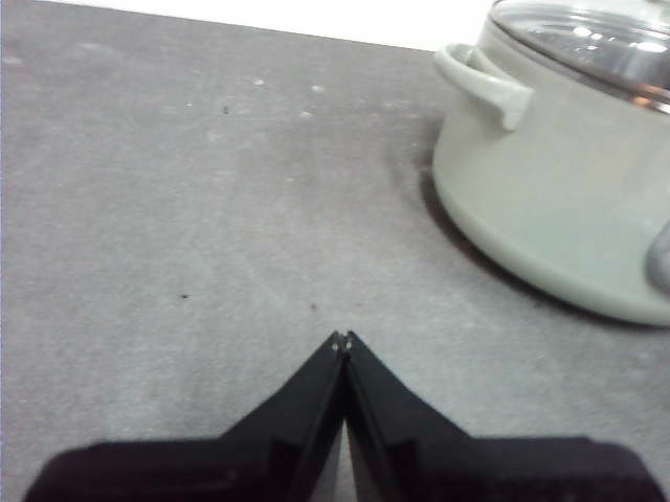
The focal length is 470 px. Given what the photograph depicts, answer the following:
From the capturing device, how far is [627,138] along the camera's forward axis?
0.740ft

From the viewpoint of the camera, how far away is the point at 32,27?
54.5cm

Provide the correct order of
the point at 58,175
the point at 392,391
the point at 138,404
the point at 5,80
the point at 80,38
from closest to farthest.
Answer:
the point at 392,391 → the point at 138,404 → the point at 58,175 → the point at 5,80 → the point at 80,38

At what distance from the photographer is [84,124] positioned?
0.395 m

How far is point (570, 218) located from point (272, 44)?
0.495m

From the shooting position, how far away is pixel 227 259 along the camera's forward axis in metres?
0.298

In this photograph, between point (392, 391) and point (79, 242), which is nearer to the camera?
point (392, 391)

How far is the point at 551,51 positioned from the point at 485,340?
0.529 feet

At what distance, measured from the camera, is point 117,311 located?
0.254 meters

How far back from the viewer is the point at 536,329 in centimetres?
29.2

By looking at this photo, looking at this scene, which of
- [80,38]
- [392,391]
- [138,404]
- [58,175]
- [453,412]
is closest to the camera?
[392,391]

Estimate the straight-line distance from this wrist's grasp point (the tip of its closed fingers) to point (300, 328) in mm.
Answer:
135

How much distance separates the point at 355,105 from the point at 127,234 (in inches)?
11.90

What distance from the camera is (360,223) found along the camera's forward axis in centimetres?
35.0

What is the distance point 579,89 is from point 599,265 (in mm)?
94

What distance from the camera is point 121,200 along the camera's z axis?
1.068ft

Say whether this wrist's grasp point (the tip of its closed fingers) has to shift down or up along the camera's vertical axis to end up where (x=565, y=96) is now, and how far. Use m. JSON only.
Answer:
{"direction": "up", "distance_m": 0.104}

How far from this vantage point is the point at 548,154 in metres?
0.253

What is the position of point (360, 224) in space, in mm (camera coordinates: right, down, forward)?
(13, -20, 349)

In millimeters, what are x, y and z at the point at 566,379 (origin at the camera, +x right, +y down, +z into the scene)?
(125, 71, 267)

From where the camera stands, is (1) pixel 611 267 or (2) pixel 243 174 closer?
(1) pixel 611 267

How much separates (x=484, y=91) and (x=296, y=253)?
0.488ft

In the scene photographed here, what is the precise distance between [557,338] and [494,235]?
0.237 feet

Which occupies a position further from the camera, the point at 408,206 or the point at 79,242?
the point at 408,206

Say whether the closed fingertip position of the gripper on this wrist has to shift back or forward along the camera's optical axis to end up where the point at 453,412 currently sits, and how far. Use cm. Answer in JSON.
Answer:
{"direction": "forward", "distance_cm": 10.6}

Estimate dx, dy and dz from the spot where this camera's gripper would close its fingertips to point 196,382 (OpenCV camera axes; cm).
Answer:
(-7.0, 3.6, 9.6)

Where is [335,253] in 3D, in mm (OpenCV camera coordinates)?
(-5, 1, 319)
